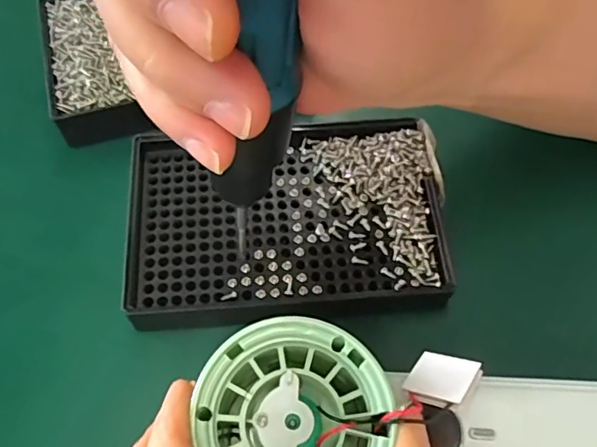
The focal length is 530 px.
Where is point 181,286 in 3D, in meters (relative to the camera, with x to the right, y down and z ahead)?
(-0.050, 0.027, 0.225)

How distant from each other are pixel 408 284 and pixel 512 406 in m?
0.064

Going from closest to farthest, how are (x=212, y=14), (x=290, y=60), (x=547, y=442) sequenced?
1. (x=212, y=14)
2. (x=290, y=60)
3. (x=547, y=442)

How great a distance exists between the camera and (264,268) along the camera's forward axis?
23.0 cm

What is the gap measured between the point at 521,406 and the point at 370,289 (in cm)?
7.2

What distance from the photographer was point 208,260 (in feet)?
0.757

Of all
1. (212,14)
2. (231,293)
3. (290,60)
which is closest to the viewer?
(212,14)

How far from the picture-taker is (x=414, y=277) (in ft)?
0.748

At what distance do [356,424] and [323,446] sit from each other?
0.043ft

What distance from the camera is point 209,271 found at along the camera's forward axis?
0.750 feet

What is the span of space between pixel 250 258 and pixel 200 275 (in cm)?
2.2

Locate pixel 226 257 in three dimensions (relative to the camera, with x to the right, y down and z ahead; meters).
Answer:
(-0.031, 0.015, 0.231)

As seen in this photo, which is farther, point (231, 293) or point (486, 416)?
point (231, 293)

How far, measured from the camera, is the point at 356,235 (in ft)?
0.774

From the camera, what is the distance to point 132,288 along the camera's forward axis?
0.216 metres

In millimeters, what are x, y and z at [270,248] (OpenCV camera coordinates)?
(-12, 11, 233)

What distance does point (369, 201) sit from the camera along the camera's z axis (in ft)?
0.797

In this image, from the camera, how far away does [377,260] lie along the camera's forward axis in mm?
232

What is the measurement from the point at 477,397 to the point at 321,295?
0.073 metres

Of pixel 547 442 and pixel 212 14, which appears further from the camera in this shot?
pixel 547 442

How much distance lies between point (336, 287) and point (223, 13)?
14.6 cm

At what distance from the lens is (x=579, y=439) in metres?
0.175

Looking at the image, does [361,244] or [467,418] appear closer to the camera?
[467,418]
